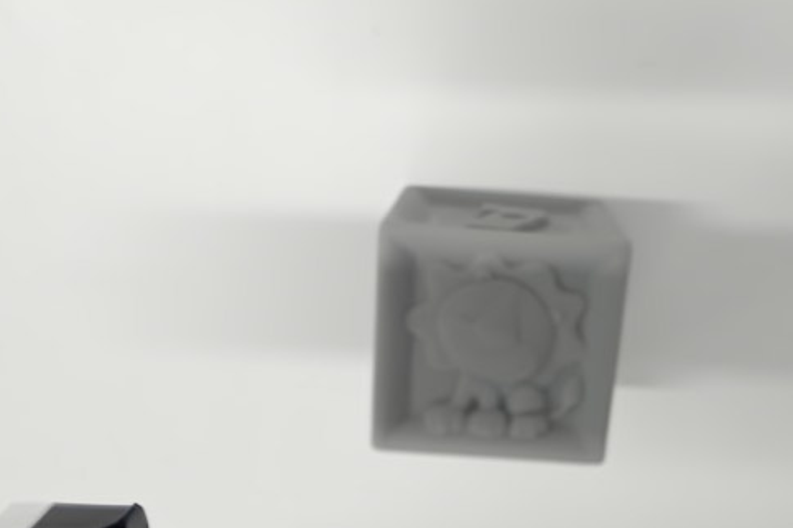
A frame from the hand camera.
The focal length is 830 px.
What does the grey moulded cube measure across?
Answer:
0.053 metres
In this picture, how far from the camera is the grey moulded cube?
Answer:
0.181 metres
